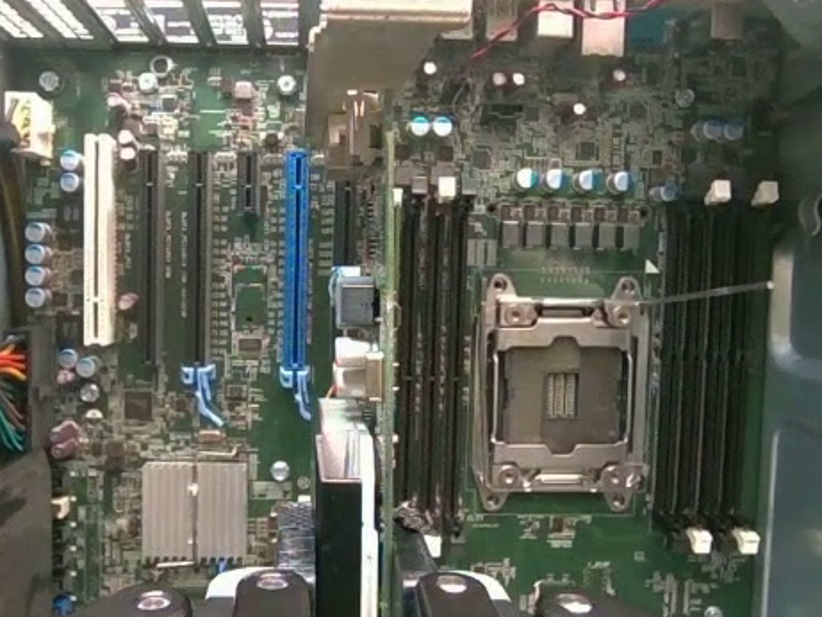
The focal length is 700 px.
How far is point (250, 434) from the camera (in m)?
0.305
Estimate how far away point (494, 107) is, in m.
0.297
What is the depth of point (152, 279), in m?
0.299
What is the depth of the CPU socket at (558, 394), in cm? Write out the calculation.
True size: about 8.4 cm
Edges: (558, 490), (560, 297)
Size in pixels = sqrt((560 - 558)^2 + (490 - 297)^2) = 193 px
Distance from the camera = focal length * true size / size in pixels = 700 * 8.4 / 193 = 30.5 cm
